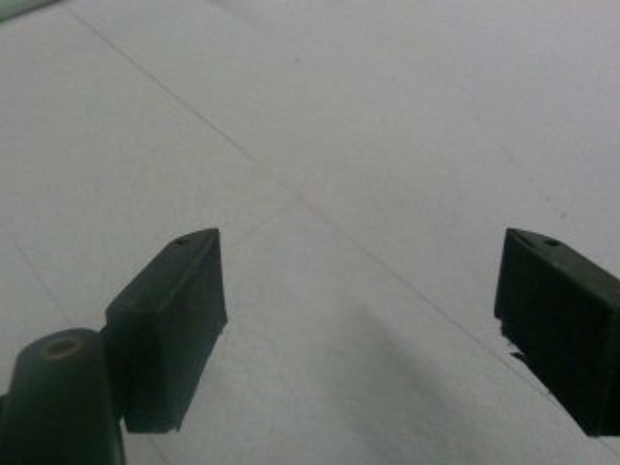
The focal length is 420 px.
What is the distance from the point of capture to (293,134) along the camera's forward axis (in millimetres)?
196

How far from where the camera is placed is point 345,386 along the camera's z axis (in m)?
0.133

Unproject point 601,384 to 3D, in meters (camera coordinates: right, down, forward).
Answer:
(0.048, 0.025, 0.067)

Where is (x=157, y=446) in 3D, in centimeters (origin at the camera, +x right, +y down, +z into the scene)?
(-4.4, 6.2, 12.3)

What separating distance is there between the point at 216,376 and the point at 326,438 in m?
0.039

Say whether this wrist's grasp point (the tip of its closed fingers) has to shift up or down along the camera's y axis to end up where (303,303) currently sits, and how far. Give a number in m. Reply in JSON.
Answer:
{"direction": "down", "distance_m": 0.019}

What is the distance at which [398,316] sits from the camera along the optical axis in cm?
14.6

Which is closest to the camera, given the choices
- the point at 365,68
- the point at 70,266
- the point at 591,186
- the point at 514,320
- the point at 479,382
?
the point at 514,320

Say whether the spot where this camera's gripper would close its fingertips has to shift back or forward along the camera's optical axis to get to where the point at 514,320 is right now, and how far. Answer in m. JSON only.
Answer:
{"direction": "back", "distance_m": 0.021}

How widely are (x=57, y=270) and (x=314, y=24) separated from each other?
191mm

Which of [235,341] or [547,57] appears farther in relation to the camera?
[547,57]

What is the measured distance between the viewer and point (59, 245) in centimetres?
16.2

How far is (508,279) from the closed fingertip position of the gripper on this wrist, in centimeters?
3.8

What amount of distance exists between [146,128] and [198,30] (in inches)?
3.30

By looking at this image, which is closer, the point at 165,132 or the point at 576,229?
the point at 576,229

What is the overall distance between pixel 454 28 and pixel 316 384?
222 millimetres

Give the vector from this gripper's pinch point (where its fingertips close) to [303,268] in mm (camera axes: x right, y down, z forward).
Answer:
(-15, 7, 45)

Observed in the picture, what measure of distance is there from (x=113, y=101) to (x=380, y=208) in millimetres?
142

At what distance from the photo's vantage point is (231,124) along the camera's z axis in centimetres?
20.0

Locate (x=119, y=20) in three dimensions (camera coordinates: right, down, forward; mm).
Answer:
(-113, -125, 250)

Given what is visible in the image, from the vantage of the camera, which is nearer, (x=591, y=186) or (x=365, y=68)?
(x=591, y=186)

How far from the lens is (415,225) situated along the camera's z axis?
16.8cm

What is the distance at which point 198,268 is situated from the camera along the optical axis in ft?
0.273

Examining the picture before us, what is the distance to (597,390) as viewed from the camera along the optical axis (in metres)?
0.068

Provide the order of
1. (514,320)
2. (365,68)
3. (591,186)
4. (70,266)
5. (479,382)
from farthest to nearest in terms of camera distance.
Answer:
(365,68) → (591,186) → (70,266) → (479,382) → (514,320)

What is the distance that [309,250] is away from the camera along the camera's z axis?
16.1 centimetres

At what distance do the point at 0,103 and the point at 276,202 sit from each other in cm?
14.9
